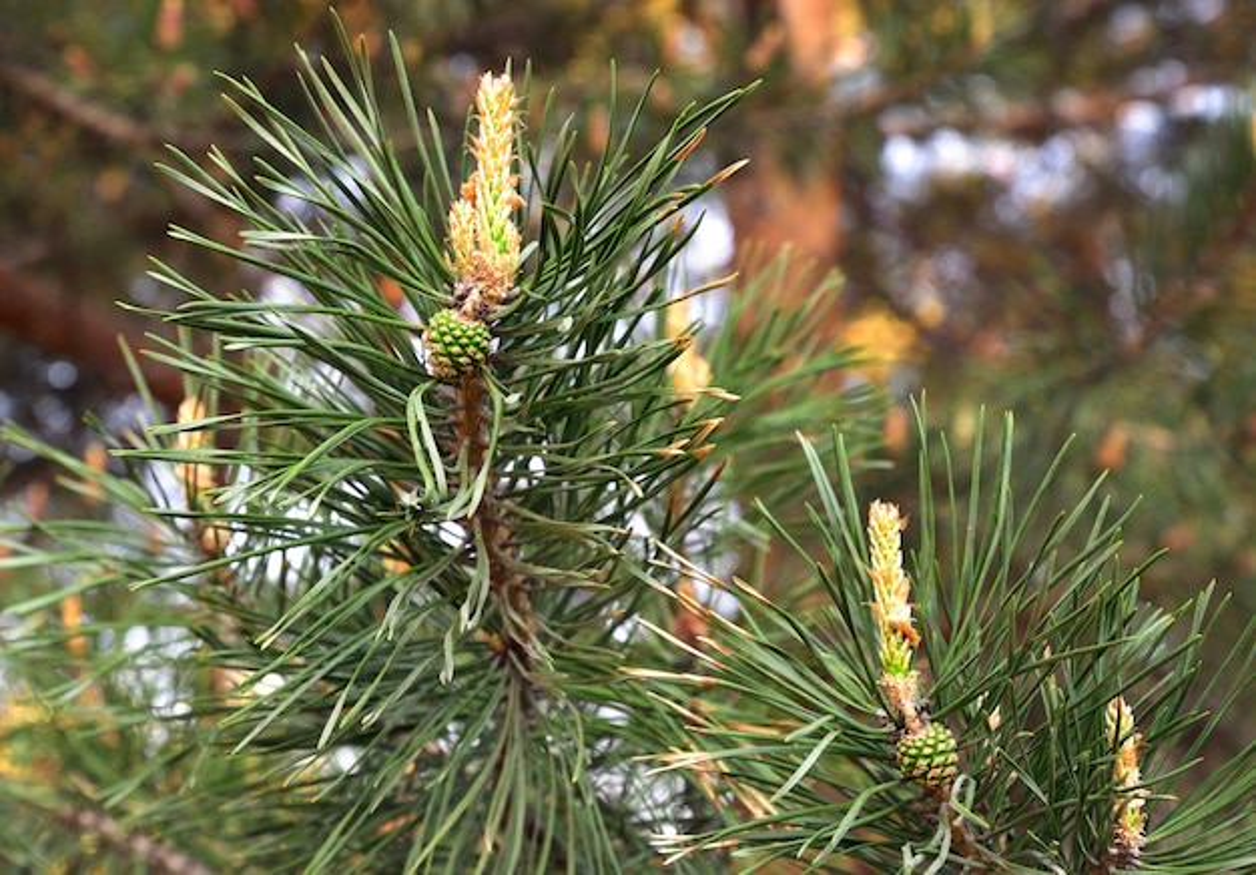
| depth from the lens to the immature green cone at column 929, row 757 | 36.3 cm |
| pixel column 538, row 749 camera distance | 42.6 cm |
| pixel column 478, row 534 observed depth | 38.4 cm |
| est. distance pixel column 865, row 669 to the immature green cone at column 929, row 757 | 2.1 cm |
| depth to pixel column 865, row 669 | 37.0 cm |
